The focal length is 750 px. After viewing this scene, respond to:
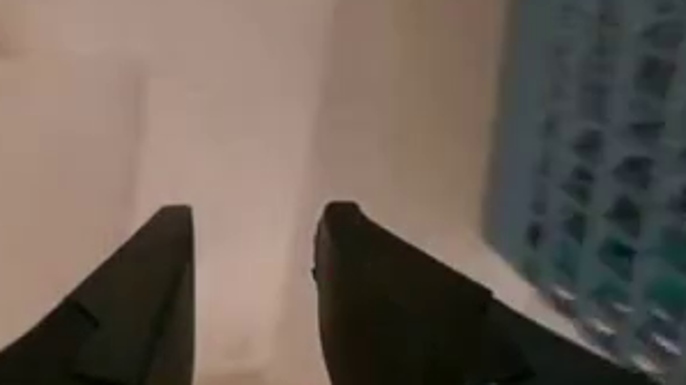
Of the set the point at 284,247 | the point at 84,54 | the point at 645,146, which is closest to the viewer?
the point at 84,54

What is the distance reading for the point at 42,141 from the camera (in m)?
0.174

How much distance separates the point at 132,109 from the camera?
0.592 feet

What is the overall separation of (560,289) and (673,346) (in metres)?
0.038

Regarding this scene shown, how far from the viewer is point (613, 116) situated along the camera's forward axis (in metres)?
0.201

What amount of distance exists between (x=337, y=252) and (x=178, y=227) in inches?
0.82

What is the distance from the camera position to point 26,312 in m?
0.195

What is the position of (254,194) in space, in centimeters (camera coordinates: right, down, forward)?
(-2.5, 0.1, 21.1)

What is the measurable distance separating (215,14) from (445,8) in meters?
0.066

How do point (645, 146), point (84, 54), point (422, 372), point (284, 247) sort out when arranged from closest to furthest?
1. point (422, 372)
2. point (84, 54)
3. point (645, 146)
4. point (284, 247)

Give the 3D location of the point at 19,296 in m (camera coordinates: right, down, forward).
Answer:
(-0.086, 0.028, 0.192)

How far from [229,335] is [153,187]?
0.060m

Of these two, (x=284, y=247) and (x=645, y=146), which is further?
(x=284, y=247)

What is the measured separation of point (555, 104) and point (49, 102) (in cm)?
13.6

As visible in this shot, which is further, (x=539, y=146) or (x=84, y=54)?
(x=539, y=146)

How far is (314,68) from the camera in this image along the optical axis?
200mm

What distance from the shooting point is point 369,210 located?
23.3 cm

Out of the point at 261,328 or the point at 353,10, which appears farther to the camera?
the point at 261,328

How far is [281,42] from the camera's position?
0.627 feet

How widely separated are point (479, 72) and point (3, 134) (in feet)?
0.441

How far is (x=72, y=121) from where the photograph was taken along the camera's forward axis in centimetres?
17.5

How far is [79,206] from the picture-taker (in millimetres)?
187

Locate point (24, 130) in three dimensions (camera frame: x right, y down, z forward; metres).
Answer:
(-0.077, -0.015, 0.170)
